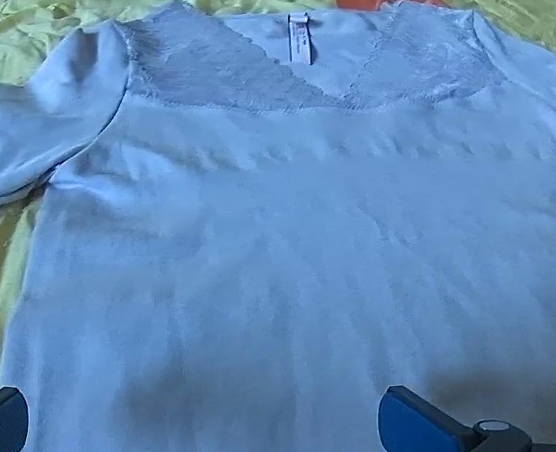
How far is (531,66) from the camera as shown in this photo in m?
0.349

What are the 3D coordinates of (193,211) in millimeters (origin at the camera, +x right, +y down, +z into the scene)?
(-37, -7, 239)

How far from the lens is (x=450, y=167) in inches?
10.32

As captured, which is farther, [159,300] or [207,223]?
[207,223]

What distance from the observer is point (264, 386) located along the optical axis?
0.587ft

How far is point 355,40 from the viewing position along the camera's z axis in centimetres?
35.6

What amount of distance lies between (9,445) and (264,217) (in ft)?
0.492

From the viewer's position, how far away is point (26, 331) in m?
0.189

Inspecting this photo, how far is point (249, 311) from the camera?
0.201 meters

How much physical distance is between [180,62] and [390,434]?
0.889 ft

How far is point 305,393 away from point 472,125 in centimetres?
18.4

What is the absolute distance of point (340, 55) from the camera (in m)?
0.339

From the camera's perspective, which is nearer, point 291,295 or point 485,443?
point 485,443

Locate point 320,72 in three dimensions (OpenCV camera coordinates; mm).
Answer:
(27, -93, 322)

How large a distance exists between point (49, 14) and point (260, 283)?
0.343 m

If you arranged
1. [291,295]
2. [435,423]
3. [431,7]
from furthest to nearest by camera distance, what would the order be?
[431,7], [291,295], [435,423]

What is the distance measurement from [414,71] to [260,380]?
0.229 metres

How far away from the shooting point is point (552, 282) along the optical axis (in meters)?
0.208

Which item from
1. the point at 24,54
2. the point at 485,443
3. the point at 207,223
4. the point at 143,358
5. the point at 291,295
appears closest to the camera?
the point at 485,443

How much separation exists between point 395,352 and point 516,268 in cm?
7.0

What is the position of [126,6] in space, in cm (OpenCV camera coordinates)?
(-12.3, -18.7, 42.1)

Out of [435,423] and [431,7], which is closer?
[435,423]

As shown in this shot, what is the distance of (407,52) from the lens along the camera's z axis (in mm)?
348
